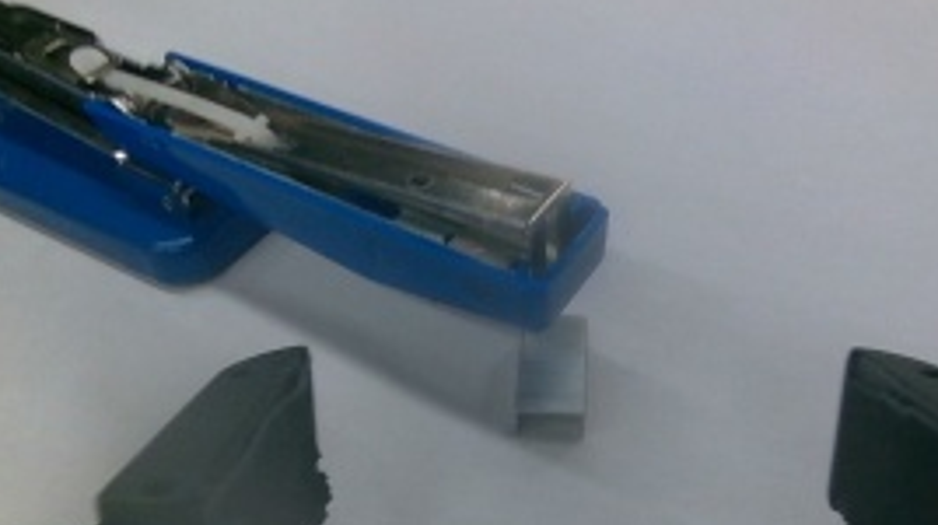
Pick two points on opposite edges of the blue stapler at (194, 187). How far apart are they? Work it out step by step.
Actual span ≈ 4.8 cm
Edge pixels: (160, 283), (235, 76)
Span in the image = √((235 - 160)² + (283 - 76)²) = 220 px
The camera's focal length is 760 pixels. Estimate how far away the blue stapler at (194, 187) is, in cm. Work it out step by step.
Distance from the camera = focal length × actual span / span in the image = 760 × 4.8 / 220 = 16.6 cm
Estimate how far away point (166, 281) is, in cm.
16.9
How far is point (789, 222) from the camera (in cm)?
18.0
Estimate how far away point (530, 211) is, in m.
0.123
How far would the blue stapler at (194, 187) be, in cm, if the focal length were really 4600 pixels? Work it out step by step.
Distance from the camera = focal length × actual span / span in the image = 4600 × 4.8 / 220 = 100.4 cm
